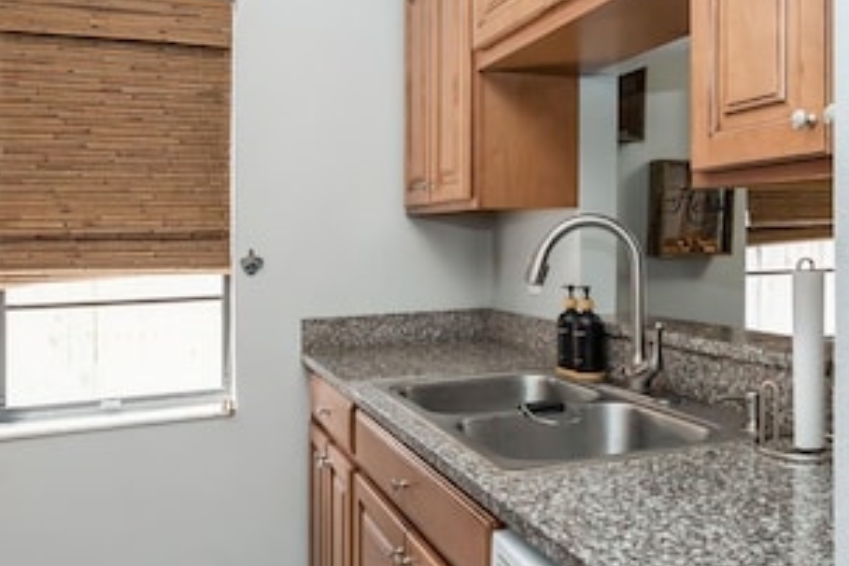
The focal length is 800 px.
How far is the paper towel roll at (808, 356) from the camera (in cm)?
143.8
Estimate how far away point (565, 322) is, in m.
2.305
